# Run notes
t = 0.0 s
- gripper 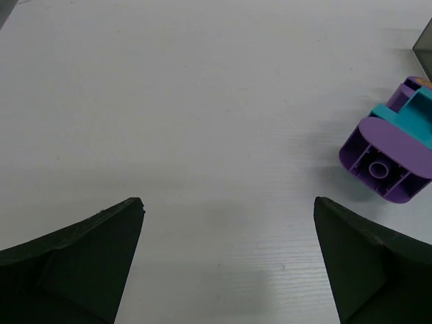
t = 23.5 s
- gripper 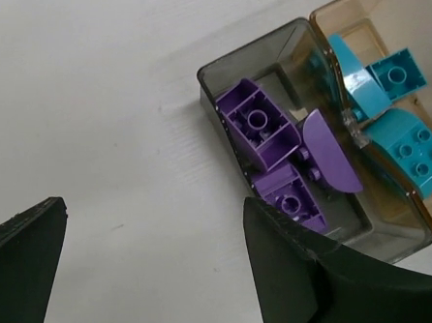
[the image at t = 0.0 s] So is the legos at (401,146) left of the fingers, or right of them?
right
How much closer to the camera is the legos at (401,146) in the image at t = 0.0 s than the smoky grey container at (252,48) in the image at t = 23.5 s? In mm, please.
47
